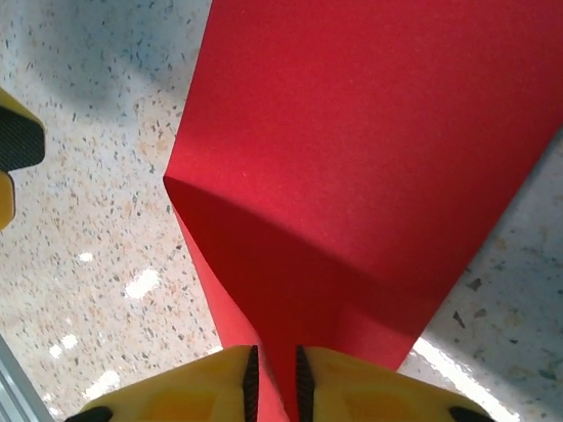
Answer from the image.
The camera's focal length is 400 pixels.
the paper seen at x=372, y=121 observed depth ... 103 millimetres
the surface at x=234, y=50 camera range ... 125 millimetres
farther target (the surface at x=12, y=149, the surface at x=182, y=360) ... the surface at x=182, y=360
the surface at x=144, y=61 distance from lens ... 151 millimetres
